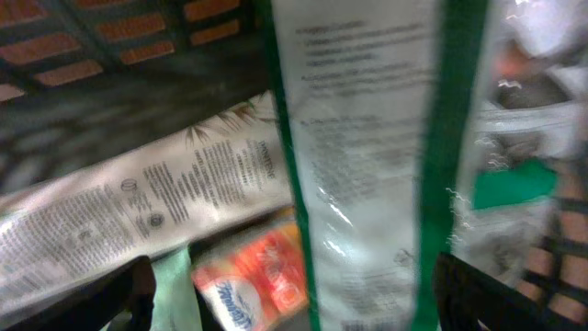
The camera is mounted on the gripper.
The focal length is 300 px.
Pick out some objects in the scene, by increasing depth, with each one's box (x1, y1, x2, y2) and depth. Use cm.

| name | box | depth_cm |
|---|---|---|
| black plastic basket | [0, 0, 268, 194] | 15.5 |
| orange red packet | [192, 210, 308, 331] | 16.2 |

